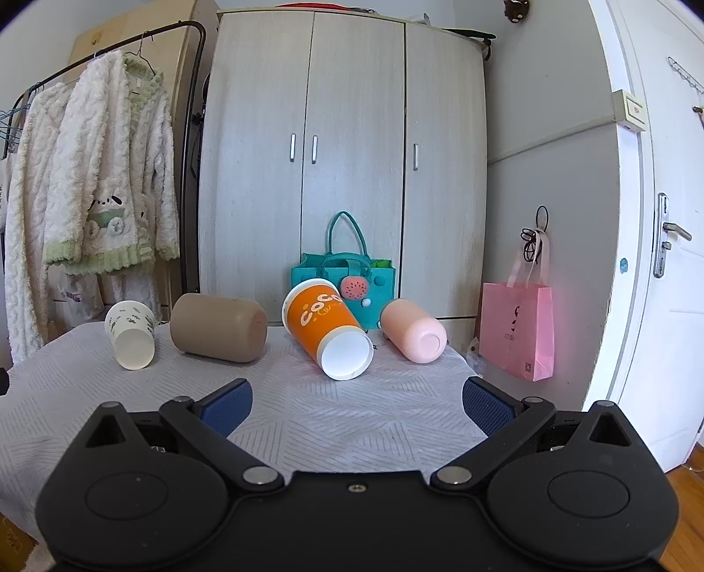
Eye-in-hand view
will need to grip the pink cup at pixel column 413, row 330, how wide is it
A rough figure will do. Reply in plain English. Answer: Around 56 mm, I'd say.
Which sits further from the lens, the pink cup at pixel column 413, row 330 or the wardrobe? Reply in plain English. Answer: Farther: the wardrobe
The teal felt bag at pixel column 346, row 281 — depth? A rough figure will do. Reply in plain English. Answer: The teal felt bag at pixel column 346, row 281 sits about 894 mm away.
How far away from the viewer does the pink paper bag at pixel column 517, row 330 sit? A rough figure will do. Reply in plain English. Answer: 872 mm, roughly.
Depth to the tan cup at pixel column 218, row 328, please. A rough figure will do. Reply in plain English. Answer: The depth is 338 mm.
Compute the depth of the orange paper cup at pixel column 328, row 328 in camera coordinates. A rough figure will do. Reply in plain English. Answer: I'd say 339 mm.
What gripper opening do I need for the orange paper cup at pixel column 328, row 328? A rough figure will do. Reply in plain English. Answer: Maybe 69 mm.
